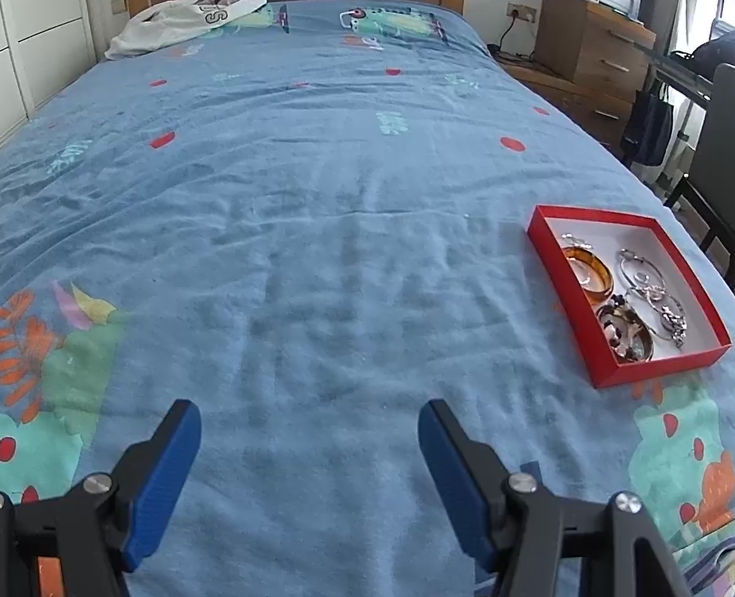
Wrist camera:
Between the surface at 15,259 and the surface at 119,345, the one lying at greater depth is the surface at 15,259.
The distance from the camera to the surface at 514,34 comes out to 160 cm.
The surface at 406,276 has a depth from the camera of 34 cm.
